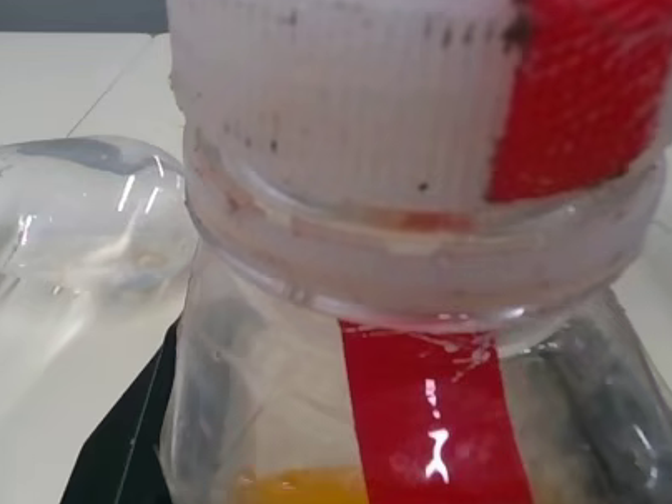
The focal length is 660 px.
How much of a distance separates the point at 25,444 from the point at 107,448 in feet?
0.638

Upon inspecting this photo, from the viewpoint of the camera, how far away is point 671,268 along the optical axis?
324mm

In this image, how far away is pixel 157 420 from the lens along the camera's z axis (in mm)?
69

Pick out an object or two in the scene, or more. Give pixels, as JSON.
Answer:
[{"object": "bottle", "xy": [443, 268]}]

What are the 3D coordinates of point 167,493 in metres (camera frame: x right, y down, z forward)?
(-0.016, 0.023, 0.062)

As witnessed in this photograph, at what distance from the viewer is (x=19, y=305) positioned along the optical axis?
288 millimetres

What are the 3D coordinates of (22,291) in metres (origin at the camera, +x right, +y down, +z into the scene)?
(-0.145, 0.019, 0.294)

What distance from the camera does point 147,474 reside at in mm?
63

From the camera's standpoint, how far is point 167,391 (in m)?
0.072

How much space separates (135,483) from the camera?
62mm

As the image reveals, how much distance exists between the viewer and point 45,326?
277mm

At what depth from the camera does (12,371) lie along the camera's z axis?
25.9cm
